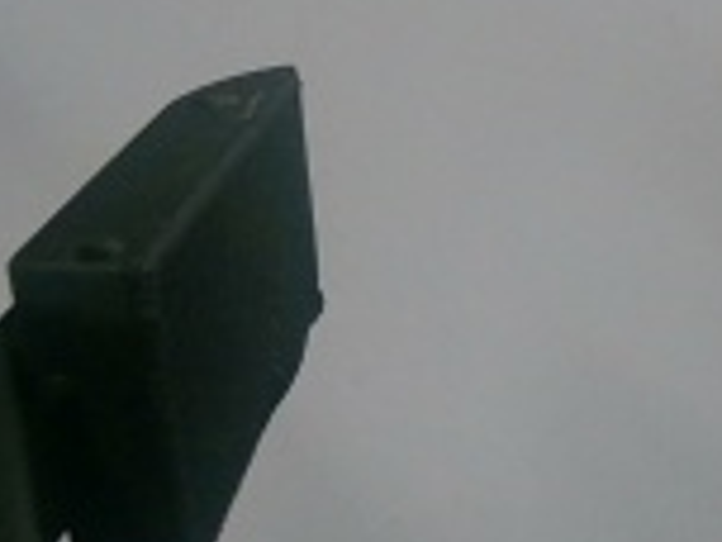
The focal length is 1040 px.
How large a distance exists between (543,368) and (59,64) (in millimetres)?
194

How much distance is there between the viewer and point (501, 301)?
241mm

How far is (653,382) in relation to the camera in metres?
0.217

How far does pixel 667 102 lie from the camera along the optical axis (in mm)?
245

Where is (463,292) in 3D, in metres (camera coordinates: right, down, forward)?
(0.025, 0.005, 0.246)

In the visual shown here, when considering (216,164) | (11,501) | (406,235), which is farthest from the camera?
(406,235)

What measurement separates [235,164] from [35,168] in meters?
0.251

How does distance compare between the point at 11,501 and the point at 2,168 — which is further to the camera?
the point at 2,168

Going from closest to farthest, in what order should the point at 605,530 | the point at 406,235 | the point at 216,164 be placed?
the point at 216,164 → the point at 605,530 → the point at 406,235

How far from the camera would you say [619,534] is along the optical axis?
207 millimetres

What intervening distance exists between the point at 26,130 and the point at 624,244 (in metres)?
0.190

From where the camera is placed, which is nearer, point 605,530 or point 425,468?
point 605,530

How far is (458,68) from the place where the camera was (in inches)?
10.87

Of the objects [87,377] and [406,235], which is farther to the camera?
[406,235]

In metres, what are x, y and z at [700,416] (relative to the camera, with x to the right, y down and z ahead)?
(0.070, 0.031, 0.210)

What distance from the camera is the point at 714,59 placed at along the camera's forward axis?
0.802ft

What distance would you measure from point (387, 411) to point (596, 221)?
65 mm

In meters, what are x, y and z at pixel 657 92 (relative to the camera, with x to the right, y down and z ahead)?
(0.074, -0.044, 0.247)

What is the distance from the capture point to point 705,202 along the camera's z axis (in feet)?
0.752

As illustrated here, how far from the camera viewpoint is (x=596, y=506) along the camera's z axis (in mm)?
211

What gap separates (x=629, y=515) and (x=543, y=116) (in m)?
0.102

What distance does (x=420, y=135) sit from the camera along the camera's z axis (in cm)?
27.2
